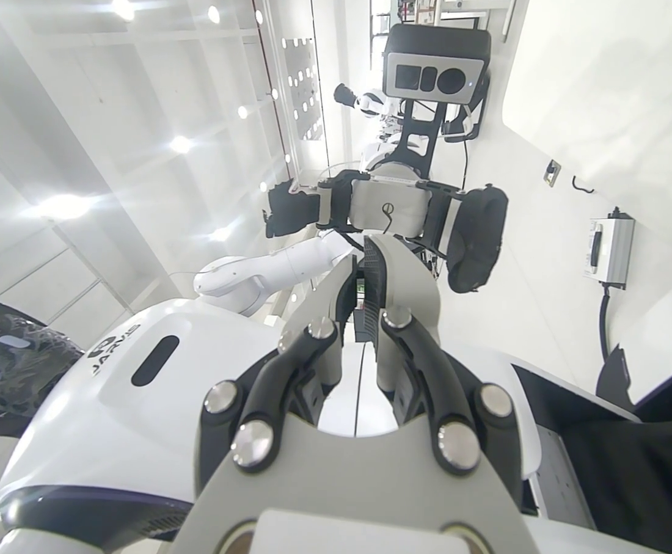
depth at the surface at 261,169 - 703 centimetres
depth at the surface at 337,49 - 573 centimetres
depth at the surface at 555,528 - 30 centimetres
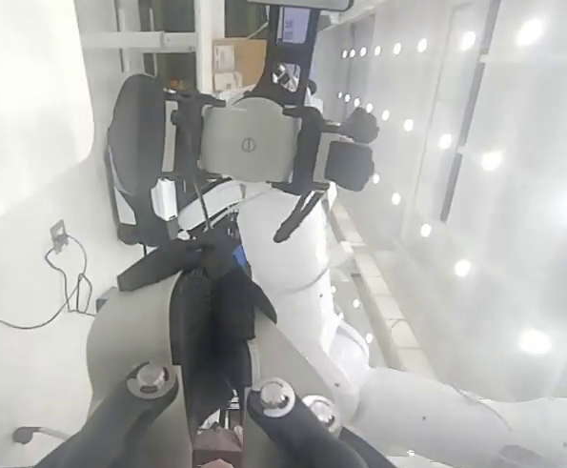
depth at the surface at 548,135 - 517 centimetres
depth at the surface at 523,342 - 513 centimetres
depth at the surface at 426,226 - 662 centimetres
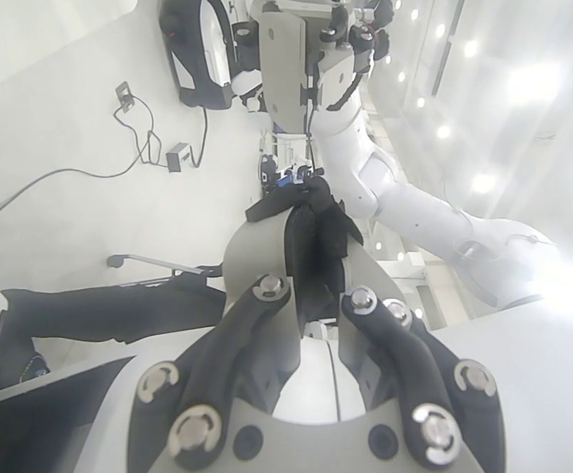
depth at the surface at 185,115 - 238 centimetres
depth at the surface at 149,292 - 93 centimetres
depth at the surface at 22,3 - 27 centimetres
